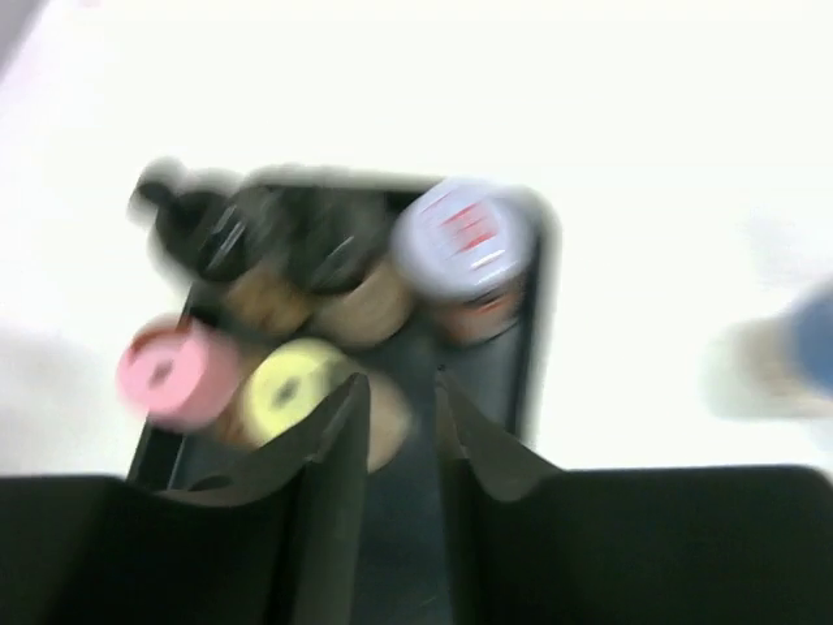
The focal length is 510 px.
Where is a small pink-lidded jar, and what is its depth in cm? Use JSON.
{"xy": [177, 371], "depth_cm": 24.3}
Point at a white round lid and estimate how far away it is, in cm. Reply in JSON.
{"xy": [461, 241], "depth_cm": 25.2}
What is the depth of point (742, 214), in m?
0.332
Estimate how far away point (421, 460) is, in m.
0.315
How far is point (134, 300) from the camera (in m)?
0.388
